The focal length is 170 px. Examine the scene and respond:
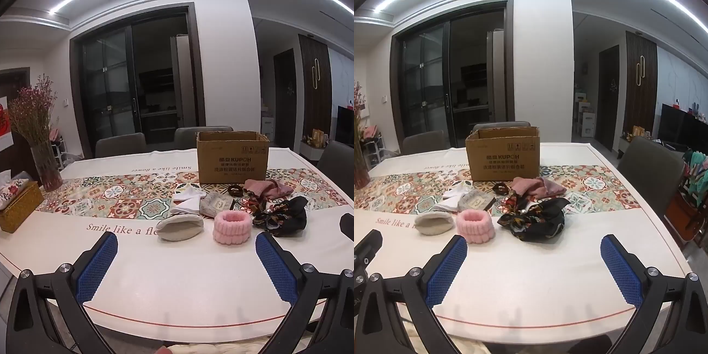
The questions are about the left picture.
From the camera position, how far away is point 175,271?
0.282m

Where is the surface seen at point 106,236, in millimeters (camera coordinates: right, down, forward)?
(-47, 39, 99)

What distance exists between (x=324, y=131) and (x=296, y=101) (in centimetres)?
74.9

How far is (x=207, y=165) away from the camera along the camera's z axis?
21.02 inches

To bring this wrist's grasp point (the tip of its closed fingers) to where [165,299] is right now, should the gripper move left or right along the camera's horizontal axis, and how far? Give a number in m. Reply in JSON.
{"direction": "left", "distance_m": 0.031}

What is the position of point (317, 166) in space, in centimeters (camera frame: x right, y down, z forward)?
(77.5, -7.1, 69.1)

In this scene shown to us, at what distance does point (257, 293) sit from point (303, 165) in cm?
67.2

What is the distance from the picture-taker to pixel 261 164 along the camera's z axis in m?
0.497

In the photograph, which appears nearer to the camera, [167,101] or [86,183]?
[86,183]

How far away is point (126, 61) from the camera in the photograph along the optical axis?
1522mm

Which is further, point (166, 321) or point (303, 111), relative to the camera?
point (303, 111)

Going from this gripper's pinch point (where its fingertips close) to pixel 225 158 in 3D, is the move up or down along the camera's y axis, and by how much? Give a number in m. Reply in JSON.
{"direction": "up", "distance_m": 0.102}

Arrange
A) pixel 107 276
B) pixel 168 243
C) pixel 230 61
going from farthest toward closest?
1. pixel 230 61
2. pixel 168 243
3. pixel 107 276

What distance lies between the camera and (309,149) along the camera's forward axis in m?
1.961

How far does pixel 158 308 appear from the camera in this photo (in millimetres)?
214

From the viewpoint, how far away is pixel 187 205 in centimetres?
43.9

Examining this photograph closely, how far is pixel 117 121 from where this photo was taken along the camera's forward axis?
1.876 m

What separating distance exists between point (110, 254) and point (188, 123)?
1900 mm

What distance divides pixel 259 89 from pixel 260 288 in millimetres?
1772

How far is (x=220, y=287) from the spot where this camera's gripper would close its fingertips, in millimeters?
198

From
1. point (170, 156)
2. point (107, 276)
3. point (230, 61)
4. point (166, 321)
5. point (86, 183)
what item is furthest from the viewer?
point (230, 61)

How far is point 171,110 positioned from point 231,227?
3570 mm

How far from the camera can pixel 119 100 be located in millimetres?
1753

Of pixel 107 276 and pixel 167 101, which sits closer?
pixel 107 276

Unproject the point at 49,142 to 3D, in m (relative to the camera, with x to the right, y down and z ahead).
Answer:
(-0.636, -0.180, 0.645)

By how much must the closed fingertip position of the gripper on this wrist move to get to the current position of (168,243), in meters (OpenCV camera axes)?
(-0.027, 0.105, 0.225)

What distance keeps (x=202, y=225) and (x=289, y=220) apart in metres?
0.210
